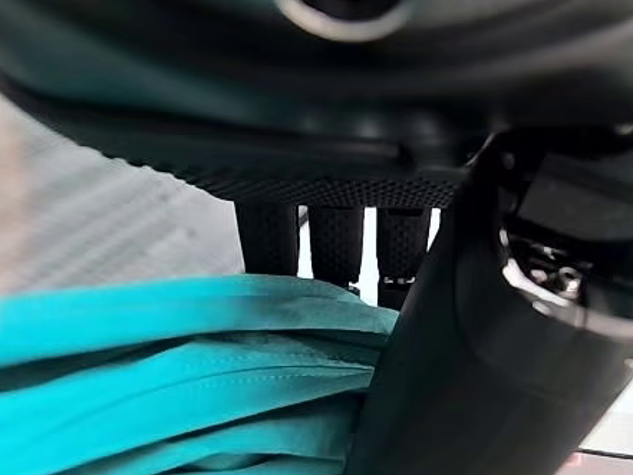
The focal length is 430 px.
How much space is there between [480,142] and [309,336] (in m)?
0.06

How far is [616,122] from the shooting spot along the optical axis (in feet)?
0.17

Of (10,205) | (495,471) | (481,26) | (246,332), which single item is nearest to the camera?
(481,26)

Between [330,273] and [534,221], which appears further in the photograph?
[330,273]

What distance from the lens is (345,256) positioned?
0.417ft

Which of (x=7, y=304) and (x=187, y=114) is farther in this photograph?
(x=7, y=304)

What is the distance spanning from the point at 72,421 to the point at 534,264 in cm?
11.5

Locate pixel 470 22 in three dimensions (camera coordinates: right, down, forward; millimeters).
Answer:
(16, -22, 46)

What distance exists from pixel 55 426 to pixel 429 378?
3.82 inches

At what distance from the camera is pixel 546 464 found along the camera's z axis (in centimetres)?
6.9

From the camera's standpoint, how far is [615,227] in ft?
0.20

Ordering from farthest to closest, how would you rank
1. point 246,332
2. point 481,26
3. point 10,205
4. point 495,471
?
point 10,205 > point 246,332 > point 495,471 > point 481,26

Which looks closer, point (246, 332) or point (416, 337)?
point (416, 337)

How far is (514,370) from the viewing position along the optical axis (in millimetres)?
60

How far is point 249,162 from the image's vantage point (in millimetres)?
68

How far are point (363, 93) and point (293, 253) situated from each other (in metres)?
0.07

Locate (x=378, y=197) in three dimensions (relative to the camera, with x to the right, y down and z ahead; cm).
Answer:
(1.2, -0.8, 8.5)

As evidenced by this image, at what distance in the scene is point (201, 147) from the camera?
6.5 centimetres

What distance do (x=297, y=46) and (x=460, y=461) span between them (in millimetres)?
71

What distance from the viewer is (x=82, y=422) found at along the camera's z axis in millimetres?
113

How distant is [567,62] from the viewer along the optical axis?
47 millimetres

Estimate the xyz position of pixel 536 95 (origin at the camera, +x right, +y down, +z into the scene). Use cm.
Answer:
(2.6, -1.7, 5.1)

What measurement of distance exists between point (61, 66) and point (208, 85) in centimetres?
1.7
